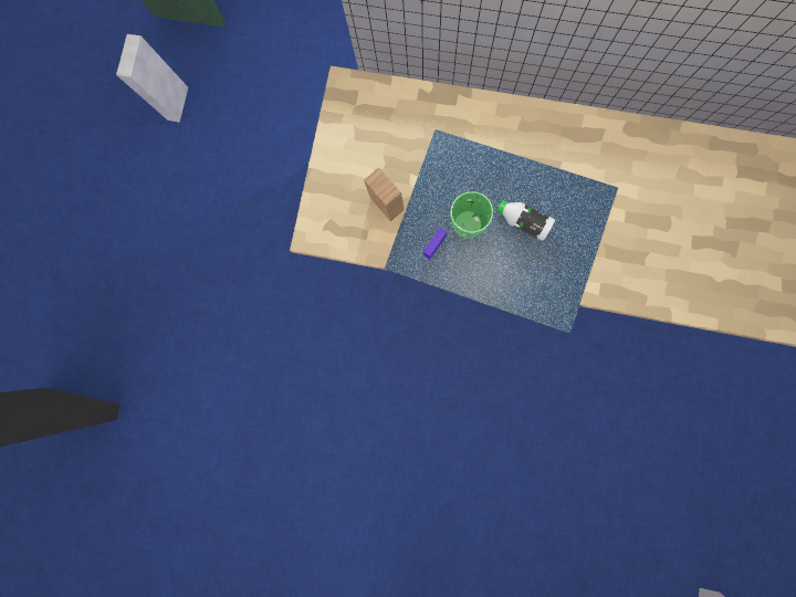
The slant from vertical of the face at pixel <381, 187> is 90 degrees.
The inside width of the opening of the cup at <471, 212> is 8.9 centimeters.
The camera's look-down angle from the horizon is 83 degrees.
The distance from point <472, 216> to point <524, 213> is 12.8 centimeters.
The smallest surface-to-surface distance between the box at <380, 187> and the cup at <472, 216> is 11.5 centimeters.
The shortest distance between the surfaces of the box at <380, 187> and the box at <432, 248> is 10.6 centimeters.
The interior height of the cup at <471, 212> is 10.9 centimeters.
